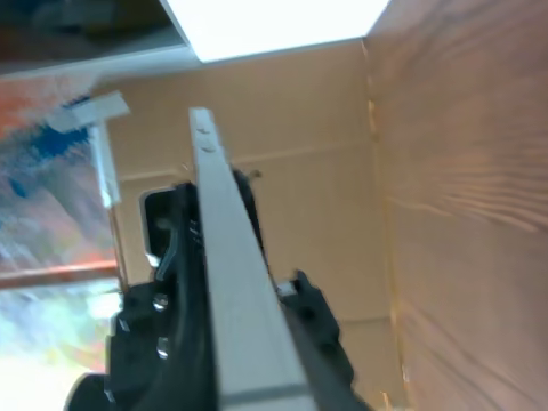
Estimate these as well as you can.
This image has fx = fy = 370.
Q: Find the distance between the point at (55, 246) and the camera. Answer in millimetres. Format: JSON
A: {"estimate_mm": 810}
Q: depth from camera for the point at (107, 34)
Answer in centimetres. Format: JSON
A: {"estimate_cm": 77.2}
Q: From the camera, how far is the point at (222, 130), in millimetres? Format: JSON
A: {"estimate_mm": 796}
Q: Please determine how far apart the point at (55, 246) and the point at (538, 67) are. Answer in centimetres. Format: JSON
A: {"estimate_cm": 89.6}
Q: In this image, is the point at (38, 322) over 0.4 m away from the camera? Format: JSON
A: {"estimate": true}
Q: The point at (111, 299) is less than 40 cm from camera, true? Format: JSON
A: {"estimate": false}
